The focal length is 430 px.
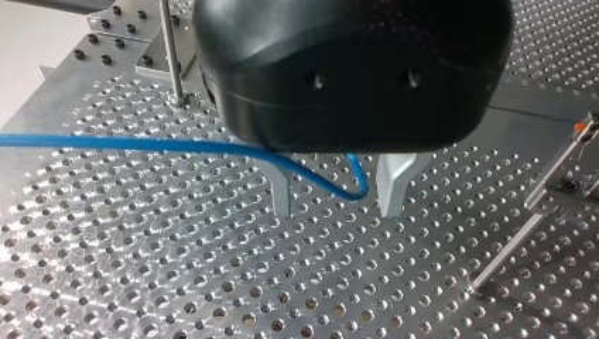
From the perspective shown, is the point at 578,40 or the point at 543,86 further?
the point at 578,40

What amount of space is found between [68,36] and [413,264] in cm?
47.8

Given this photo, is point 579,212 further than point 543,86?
No

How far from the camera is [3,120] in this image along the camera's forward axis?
0.397m

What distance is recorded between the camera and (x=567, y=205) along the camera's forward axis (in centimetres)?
23.0

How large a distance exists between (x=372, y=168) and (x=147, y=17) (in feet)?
1.059

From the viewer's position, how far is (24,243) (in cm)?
31.1

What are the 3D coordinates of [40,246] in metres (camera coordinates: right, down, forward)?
(-0.189, 0.049, 0.310)

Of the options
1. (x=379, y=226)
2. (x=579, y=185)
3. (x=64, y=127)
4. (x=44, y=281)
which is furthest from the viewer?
(x=64, y=127)

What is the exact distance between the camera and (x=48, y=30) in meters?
0.526

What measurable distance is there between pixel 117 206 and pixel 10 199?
81mm

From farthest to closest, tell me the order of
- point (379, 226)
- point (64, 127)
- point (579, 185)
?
1. point (64, 127)
2. point (379, 226)
3. point (579, 185)

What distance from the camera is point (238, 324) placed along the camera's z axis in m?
0.288

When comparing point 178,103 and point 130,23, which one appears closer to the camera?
point 178,103

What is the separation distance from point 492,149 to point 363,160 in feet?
0.434

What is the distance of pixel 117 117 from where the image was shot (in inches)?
15.68

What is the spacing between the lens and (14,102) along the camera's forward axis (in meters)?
0.432

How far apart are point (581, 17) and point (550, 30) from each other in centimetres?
7.7

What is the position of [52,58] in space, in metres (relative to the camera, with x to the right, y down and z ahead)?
(-0.280, -0.135, 0.482)

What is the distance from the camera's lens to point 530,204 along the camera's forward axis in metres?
0.238

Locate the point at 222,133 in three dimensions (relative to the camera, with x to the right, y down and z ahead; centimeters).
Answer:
(-7.5, -4.2, 39.9)

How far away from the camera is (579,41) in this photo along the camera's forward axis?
566mm

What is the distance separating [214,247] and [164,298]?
5.0cm
